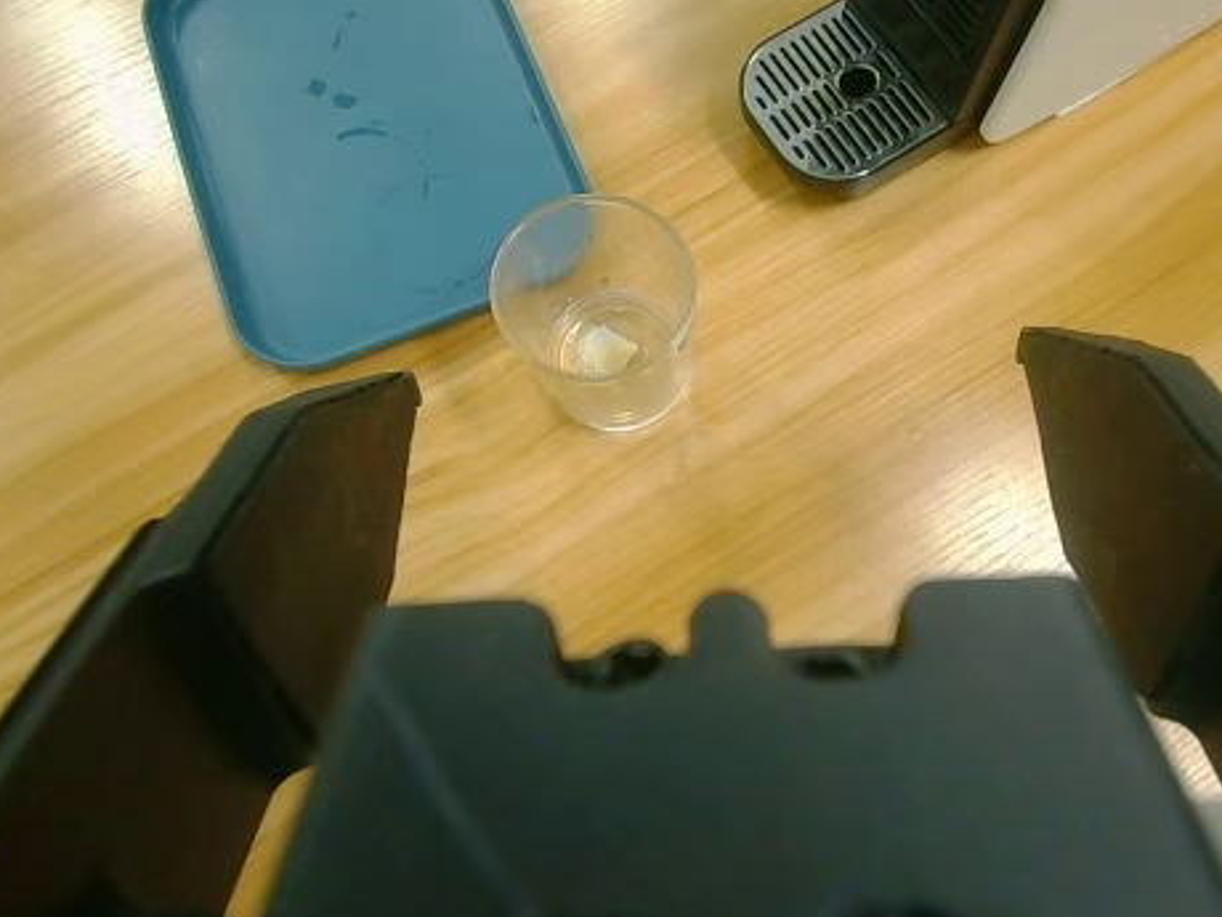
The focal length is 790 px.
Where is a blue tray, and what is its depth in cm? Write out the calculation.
Position in the image: (367, 131)
Endpoints: (190, 185), (532, 60)
Size in the image = sqrt((532 - 190)**2 + (185 - 60)**2) = 364 px
Real size ~ 17.2 cm
Depth = focal length * real size / size in the image = 790 * 17.2 / 364 = 37.3 cm
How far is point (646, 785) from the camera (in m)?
0.047
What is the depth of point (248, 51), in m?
0.393
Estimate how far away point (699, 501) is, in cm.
34.3
